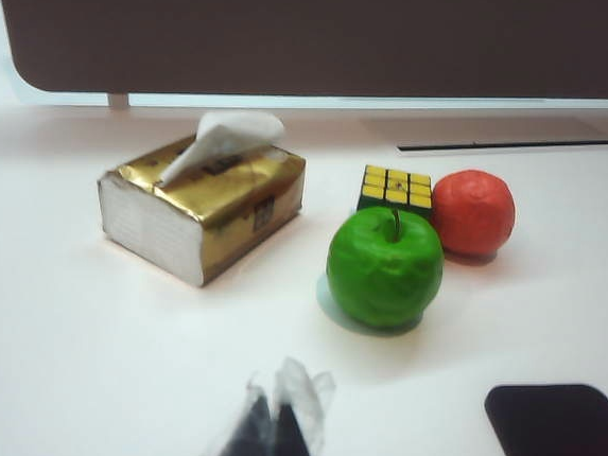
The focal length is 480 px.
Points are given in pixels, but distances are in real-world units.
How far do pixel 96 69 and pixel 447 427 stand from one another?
507 millimetres

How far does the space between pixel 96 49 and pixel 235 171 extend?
0.281 meters

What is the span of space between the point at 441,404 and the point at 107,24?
1.626ft

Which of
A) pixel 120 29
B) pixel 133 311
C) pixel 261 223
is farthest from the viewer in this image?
pixel 120 29

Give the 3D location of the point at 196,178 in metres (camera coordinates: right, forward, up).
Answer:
(-0.078, 0.352, 0.036)

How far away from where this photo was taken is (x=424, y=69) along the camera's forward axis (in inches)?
26.61

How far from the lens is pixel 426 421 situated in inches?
10.90

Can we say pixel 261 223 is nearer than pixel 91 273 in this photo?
No

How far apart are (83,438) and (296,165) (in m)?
0.245

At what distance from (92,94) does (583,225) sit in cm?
57.7

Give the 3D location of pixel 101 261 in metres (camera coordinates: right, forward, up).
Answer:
(-0.148, 0.359, -0.024)

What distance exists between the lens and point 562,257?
17.22 inches

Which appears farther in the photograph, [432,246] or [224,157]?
[224,157]

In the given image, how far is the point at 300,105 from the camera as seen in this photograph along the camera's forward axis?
2.200 ft

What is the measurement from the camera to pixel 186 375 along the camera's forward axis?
0.285 meters

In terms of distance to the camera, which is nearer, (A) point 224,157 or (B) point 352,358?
(B) point 352,358

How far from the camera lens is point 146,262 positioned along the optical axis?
1.191ft

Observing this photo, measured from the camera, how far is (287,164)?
39.8 cm

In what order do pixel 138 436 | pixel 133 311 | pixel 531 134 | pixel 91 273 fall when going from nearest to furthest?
pixel 138 436 → pixel 133 311 → pixel 91 273 → pixel 531 134

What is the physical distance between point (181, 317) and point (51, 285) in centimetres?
9.3

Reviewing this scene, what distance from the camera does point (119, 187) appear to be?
346 mm

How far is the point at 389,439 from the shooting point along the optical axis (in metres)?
0.265

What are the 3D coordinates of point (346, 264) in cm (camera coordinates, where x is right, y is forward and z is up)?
(2.7, 30.9, -2.4)
